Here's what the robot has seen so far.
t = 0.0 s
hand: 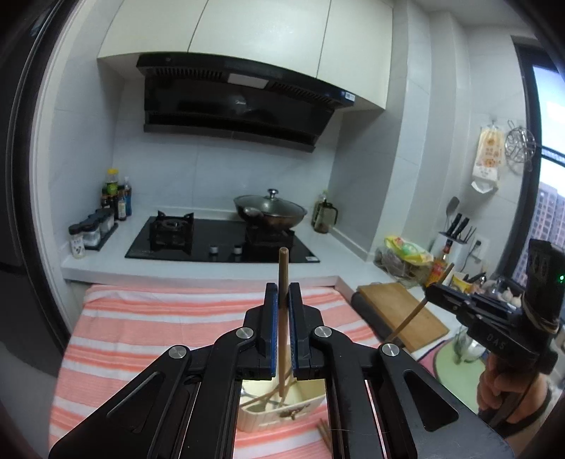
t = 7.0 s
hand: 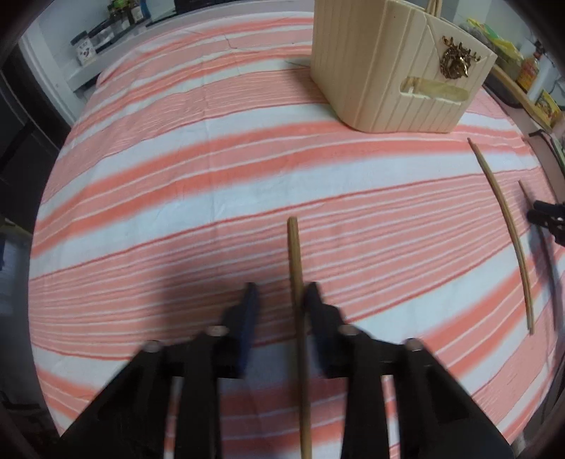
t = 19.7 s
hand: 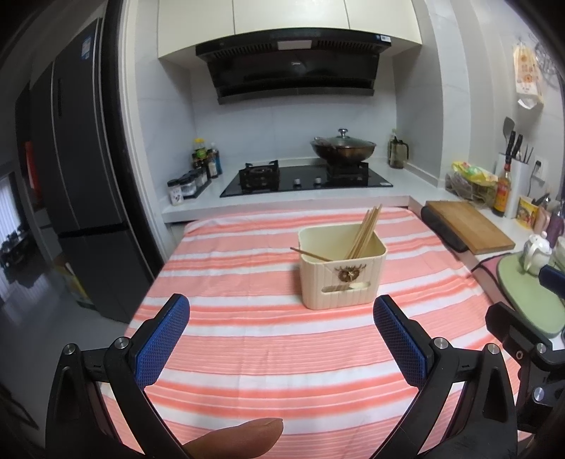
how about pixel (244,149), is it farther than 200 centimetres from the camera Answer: no
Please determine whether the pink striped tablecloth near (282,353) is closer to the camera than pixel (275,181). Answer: yes
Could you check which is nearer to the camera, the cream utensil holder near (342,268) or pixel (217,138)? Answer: the cream utensil holder near (342,268)
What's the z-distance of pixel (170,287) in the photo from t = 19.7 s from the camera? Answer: 50.9 centimetres
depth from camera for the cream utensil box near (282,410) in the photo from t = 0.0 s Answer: 24.3 centimetres
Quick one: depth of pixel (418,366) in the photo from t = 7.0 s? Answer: 5.5 centimetres
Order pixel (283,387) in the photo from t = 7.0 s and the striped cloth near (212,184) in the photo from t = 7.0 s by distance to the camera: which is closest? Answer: pixel (283,387) in the photo from t = 7.0 s
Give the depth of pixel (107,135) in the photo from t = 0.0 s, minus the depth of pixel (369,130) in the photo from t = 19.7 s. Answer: -45.7 centimetres
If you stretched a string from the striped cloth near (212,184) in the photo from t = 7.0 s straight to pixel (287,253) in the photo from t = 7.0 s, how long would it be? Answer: 7.4 centimetres
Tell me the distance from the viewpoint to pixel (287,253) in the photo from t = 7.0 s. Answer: 13.3 centimetres
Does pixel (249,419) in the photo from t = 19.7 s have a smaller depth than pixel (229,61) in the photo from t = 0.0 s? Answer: yes
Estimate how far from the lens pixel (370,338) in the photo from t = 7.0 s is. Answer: 7.1 centimetres
